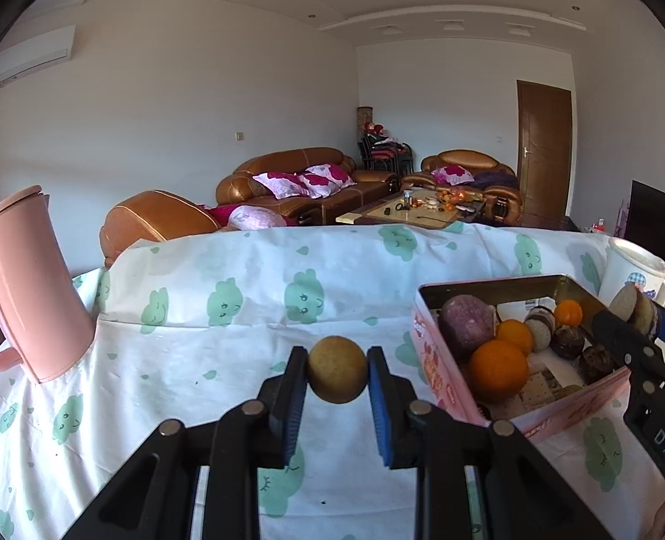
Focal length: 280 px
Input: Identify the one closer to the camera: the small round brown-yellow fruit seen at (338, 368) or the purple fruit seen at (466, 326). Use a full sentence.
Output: Between the small round brown-yellow fruit seen at (338, 368) and the purple fruit seen at (466, 326), the lens is nearest to the small round brown-yellow fruit.
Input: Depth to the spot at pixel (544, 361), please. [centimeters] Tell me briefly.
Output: The spot at pixel (544, 361) sits 18.6 centimeters from the camera.
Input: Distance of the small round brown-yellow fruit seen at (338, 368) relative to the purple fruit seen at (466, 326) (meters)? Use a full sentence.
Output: distance from the purple fruit seen at (466, 326) to the small round brown-yellow fruit seen at (338, 368) is roughly 0.133 meters
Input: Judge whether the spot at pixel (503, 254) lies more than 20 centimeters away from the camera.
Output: yes
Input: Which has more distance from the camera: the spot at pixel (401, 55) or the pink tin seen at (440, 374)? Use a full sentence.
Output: When the pink tin seen at (440, 374) and the spot at pixel (401, 55) are compared by camera distance, the farther is the spot at pixel (401, 55).
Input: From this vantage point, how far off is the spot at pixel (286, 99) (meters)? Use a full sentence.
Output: The spot at pixel (286, 99) is at a depth of 2.880 meters.
